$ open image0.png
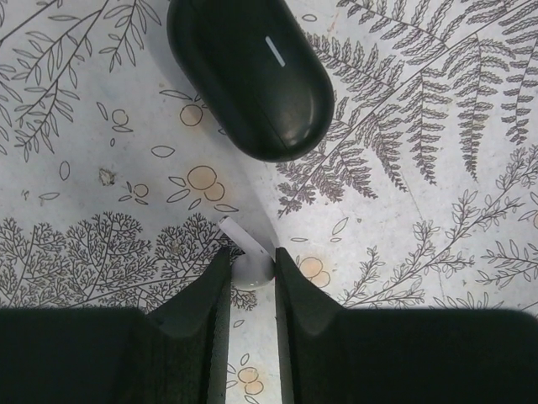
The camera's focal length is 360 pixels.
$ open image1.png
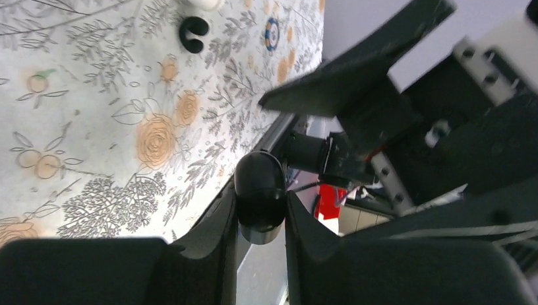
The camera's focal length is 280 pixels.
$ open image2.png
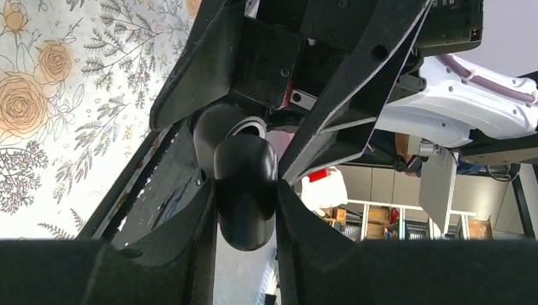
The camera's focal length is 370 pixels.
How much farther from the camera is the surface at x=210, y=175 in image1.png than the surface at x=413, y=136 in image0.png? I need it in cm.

15 cm.

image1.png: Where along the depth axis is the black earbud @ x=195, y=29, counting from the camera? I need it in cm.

Around 22 cm.

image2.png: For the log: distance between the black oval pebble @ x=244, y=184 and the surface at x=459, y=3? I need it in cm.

Around 20 cm.

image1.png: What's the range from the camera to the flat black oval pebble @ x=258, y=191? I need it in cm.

Around 12 cm.

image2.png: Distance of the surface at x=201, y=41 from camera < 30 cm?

Yep.

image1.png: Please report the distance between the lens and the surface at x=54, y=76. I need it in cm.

Around 14 cm.

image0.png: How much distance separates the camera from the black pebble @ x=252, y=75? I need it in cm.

Around 11 cm.

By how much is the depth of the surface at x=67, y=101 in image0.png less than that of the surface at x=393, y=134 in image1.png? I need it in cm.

5 cm.

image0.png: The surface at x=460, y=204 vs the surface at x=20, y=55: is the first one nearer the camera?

Nope.

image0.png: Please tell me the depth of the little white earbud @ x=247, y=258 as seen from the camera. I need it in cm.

Around 15 cm.

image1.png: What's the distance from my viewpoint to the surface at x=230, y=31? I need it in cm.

Around 28 cm.

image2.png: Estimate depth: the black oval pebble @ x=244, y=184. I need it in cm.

Around 13 cm.

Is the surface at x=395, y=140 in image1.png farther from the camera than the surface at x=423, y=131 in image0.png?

Yep.

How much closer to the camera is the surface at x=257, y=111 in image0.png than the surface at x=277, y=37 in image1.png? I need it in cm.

27 cm.

